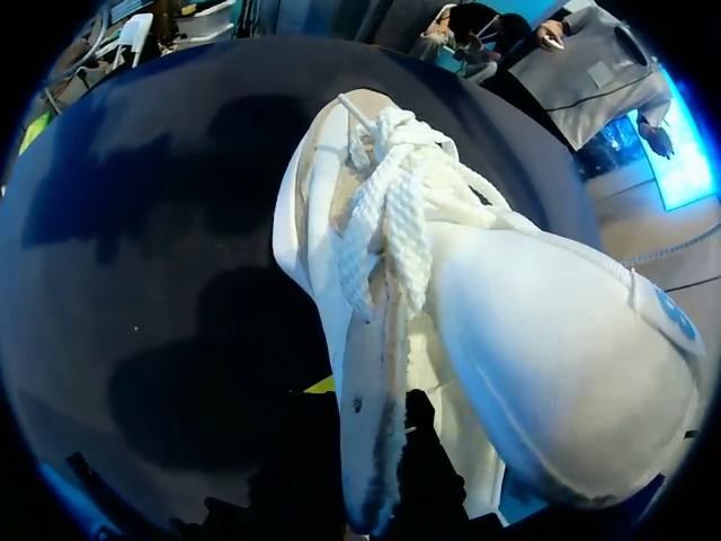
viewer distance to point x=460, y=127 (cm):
25.4
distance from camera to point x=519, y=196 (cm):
26.9
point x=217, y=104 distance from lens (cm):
16.2
